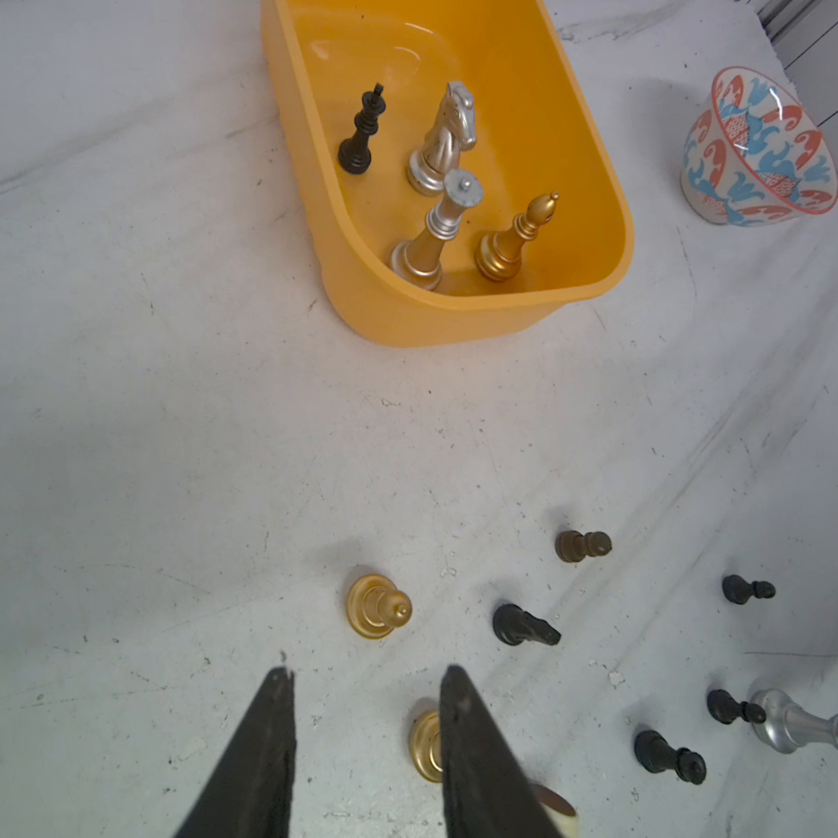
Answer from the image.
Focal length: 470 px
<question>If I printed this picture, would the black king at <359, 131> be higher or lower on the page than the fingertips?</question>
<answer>higher</answer>
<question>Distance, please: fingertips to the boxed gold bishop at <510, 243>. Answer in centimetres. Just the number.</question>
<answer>24.0</answer>
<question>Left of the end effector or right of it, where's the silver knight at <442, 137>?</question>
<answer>right</answer>
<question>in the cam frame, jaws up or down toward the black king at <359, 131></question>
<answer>up</answer>
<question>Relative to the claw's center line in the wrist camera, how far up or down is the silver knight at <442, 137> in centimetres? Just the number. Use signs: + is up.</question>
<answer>10.1</answer>
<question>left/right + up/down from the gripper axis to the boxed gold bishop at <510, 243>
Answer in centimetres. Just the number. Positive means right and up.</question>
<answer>(8.6, 5.1)</answer>
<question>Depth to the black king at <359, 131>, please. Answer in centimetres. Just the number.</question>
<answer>25.3</answer>
